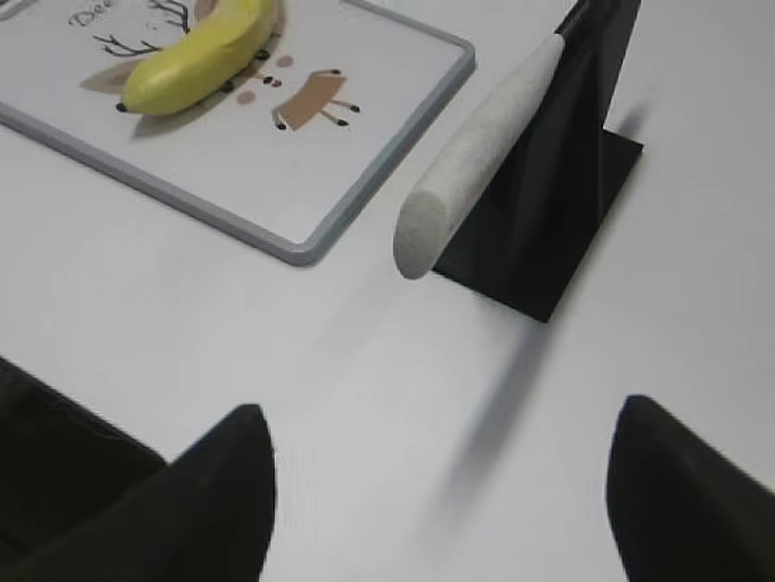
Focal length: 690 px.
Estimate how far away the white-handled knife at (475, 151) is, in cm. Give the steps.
Physical size ≈ 2.1 cm
Endpoints: (452, 135), (499, 167)
Apparent size = sqrt((499 - 452)^2 + (167 - 135)^2) = 57 px
Depth = focal length * physical size / apparent size = 690 * 2.1 / 57 = 25.4 cm
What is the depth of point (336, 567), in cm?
31.3
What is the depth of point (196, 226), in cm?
40.9
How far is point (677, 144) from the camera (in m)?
0.465
